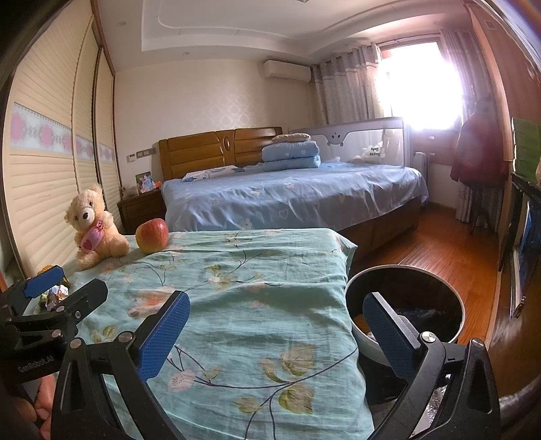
Of the two, the wooden floor seen at (440, 250) and the bin seen at (406, 305), which is closest to the camera? Answer in a sentence.
Answer:
From the camera's viewpoint, the closer of the wooden floor seen at (440, 250) and the bin seen at (406, 305) is the bin.
Could you estimate how far the spot at (263, 258) is from the camera (inches)? Answer in a sentence.
Answer:
The estimated depth of the spot at (263, 258) from the camera is 15 inches.
which is nearer, the spot at (342, 67) or the spot at (118, 204)
Answer in a sentence.
Answer:
Between the spot at (342, 67) and the spot at (118, 204), the lens is nearest to the spot at (118, 204).
